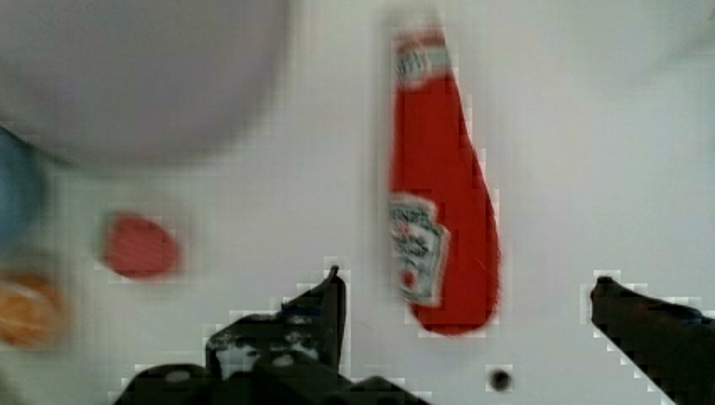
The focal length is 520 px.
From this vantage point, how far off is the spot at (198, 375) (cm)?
around 9.6 centimeters
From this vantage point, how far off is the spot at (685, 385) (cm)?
around 12.3 centimeters
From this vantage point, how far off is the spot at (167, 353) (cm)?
around 34.8 centimeters
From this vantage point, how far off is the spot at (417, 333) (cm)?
around 34.4 centimeters
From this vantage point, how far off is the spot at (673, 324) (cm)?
around 12.8 centimeters
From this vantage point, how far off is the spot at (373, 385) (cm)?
around 8.6 centimeters
